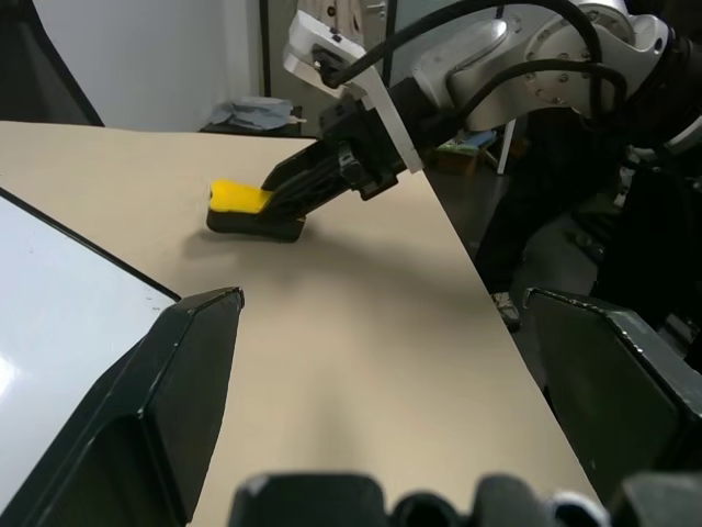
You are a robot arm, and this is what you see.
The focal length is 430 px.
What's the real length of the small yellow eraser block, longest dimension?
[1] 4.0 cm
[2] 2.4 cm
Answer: [1]
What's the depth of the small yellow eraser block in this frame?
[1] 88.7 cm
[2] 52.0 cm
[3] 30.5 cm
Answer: [3]
